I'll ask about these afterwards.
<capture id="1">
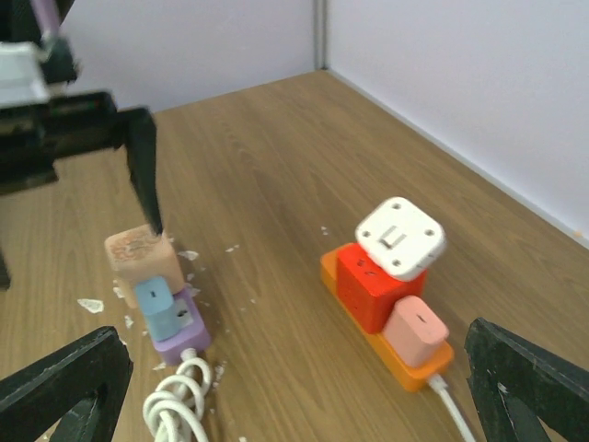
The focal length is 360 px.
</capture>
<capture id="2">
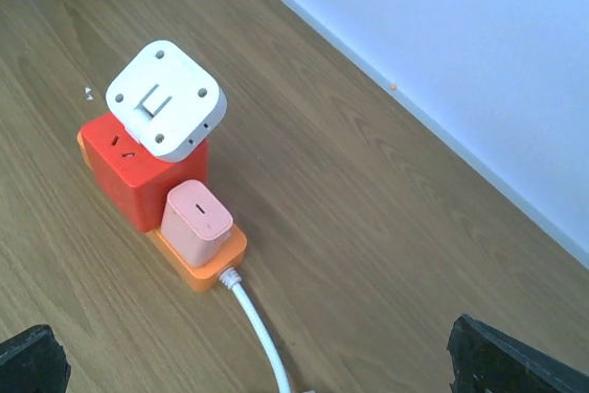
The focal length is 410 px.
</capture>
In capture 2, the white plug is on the left.
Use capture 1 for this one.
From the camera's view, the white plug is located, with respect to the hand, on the right.
